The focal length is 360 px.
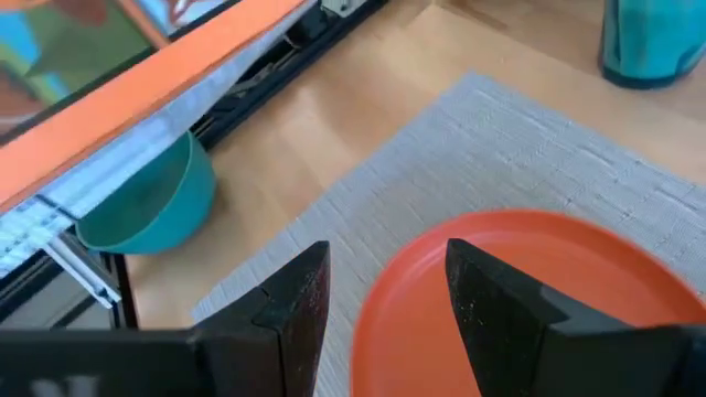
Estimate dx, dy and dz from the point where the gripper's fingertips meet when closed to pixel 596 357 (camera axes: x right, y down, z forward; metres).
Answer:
(0.024, 0.004, -0.060)

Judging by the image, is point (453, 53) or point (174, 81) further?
point (453, 53)

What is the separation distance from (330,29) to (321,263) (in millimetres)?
421

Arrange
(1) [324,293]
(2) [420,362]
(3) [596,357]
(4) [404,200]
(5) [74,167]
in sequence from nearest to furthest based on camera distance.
(3) [596,357] < (1) [324,293] < (5) [74,167] < (2) [420,362] < (4) [404,200]

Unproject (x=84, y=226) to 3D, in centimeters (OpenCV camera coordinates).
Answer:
(-28.8, 3.0, 38.0)

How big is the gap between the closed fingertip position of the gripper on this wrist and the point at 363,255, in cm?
19.6

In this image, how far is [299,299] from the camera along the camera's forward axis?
0.068 metres

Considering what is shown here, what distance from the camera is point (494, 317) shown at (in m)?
0.076

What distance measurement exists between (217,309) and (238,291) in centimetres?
2.7

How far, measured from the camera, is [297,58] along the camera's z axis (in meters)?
0.444

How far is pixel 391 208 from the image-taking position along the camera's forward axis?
1.025ft

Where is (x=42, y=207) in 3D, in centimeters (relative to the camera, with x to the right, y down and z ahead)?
(-12.1, 0.4, 13.8)

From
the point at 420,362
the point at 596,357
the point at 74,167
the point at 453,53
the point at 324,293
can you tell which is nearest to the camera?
the point at 596,357

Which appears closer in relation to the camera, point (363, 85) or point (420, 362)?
point (420, 362)

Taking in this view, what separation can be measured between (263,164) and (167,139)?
23.5 cm

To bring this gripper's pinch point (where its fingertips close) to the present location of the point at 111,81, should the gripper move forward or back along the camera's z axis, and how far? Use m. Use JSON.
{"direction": "forward", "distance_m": 0.032}

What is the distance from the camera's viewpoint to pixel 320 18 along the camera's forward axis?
432 millimetres

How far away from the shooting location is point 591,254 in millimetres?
222

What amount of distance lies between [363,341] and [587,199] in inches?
7.38

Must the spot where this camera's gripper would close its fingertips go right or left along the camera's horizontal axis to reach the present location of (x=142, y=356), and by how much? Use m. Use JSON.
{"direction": "left", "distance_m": 0.031}

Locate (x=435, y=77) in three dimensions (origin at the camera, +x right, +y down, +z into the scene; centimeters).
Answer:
(8.4, -12.3, 36.4)

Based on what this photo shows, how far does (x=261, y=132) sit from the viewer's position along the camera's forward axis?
43.3 centimetres

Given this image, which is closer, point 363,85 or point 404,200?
point 404,200

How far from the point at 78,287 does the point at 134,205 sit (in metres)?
0.138

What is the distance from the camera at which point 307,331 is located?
0.074 m

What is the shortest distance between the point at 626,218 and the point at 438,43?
0.825 feet

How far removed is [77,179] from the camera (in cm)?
14.4
